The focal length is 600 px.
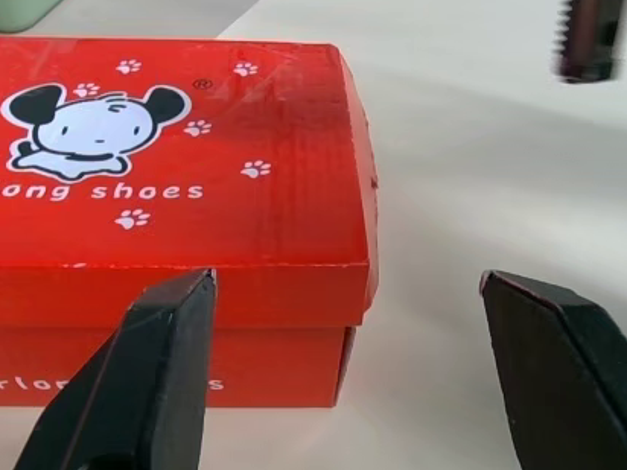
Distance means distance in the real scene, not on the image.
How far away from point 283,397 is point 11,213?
116 mm

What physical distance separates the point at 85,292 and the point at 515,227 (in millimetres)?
219

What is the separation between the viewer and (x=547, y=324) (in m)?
0.079

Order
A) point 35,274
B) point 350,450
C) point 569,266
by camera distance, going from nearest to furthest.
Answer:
point 35,274 < point 350,450 < point 569,266

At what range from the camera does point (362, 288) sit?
18.2 cm

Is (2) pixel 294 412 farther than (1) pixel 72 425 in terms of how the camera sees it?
Yes

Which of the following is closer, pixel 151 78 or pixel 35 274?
pixel 35 274

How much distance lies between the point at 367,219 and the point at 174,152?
0.073 m

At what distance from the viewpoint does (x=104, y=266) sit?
6.74 inches

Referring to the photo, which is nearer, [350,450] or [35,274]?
[35,274]

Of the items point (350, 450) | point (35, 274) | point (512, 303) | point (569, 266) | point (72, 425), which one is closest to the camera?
point (72, 425)

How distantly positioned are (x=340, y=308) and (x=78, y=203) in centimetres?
9.0

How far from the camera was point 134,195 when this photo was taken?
195 millimetres

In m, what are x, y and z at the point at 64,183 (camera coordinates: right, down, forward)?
(-0.083, -0.017, 0.198)

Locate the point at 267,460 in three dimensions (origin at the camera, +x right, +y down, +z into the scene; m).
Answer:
(-0.017, 0.083, 0.216)

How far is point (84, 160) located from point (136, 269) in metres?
0.058

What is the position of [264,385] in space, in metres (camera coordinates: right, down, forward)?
(-0.019, 0.056, 0.220)

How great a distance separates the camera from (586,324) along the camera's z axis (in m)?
0.075

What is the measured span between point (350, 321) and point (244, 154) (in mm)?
70

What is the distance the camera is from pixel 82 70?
25.1 centimetres

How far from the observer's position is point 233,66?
25.7 centimetres

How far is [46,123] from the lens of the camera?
0.223 metres

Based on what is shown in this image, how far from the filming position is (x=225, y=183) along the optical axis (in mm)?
201
